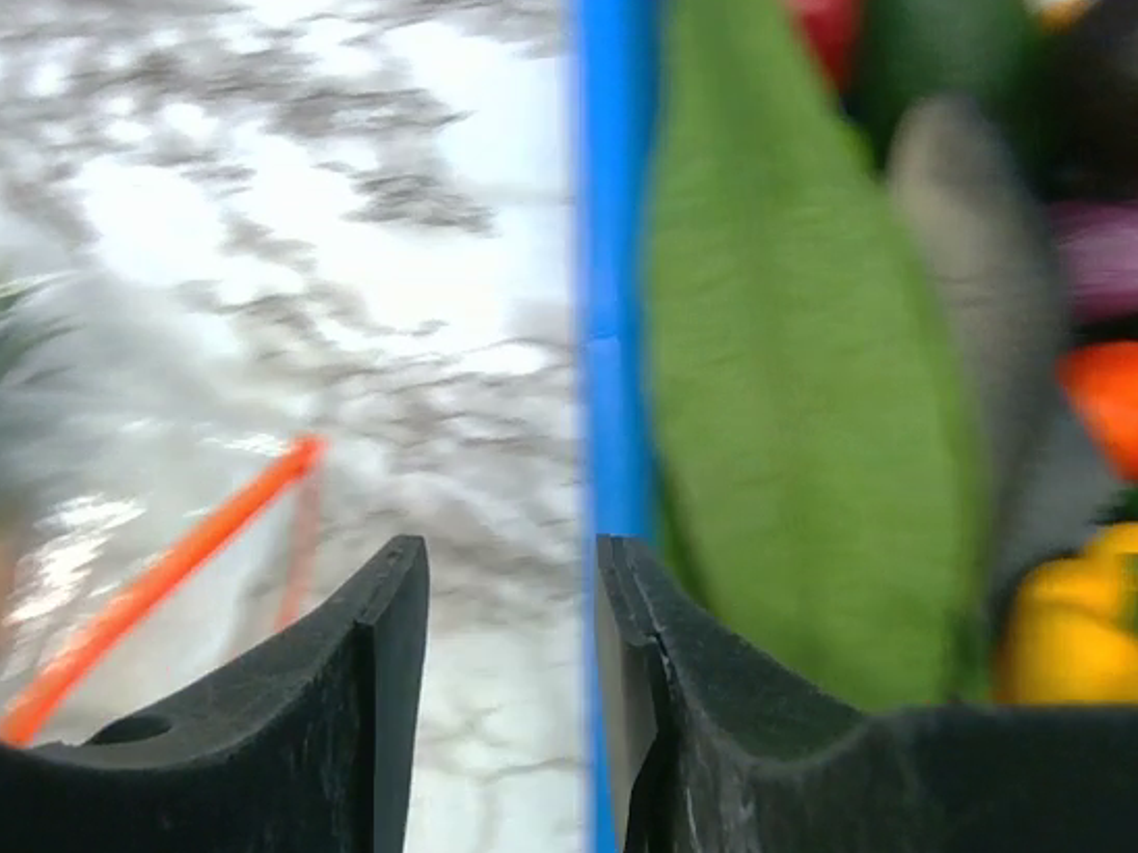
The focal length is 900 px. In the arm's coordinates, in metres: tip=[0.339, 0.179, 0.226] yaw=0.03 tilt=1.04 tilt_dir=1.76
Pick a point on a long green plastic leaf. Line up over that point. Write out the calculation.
Long green plastic leaf: at (821, 455)
Going straight down, the gripper lands at: (673, 561)
Gap right in the image ≈ 0.053 m
Gap up in the image ≈ 0.021 m
Image right, in the arm's axes = (cos(yaw), sin(yaw)) = (cos(0.03), sin(0.03)) = (1.000, 0.030)
Image up, in the arm's axes = (-sin(yaw), cos(yaw)) = (-0.030, 1.000)
Move = gap right × image right + gap up × image up = 0.053 × (1.000, 0.030) + 0.021 × (-0.030, 1.000) = (0.052, 0.023) m
Goal = tip + move = (0.339, 0.179) + (0.052, 0.023) = (0.391, 0.202) m
Distance to move = √(0.052² + 0.023²) = 0.057 m
Lined up before moving (within 0.02 m)? 0.057 ≥ 0.02, so no
